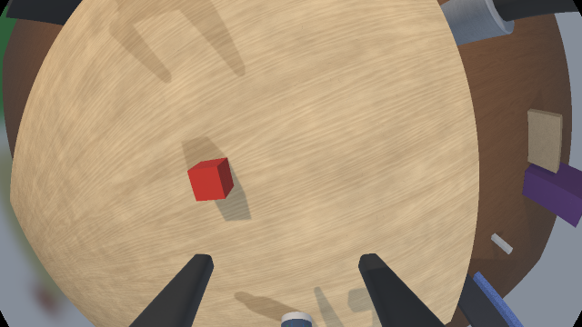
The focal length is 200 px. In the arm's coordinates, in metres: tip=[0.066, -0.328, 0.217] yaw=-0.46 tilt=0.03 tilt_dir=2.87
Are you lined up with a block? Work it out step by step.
Block: at (211, 179)
Going straight down, the gripper lands at: (289, 170)
Error right in the image: about -0.072 m
Error up in the image: about 0.001 m
Image right, in the arm's axes = (cos(yaw), sin(yaw)) = (cos(-0.46), sin(-0.46)) = (0.896, -0.444)
Image up, in the arm's axes = (-sin(yaw), cos(yaw)) = (0.444, 0.896)
Move = error right * image right + error up * image up = -0.072 * (0.896, -0.444) + 0.001 * (0.444, 0.896) = (-0.064, 0.033) m
Target = tip + move = (0.066, -0.328) + (-0.064, 0.033) = (0.002, -0.295) m
Length of the move = sqrt((-0.064)^2 + 0.033^2) = 0.072 m
Lined up (within 0.02 m)? 0.072 >= 0.02, so no
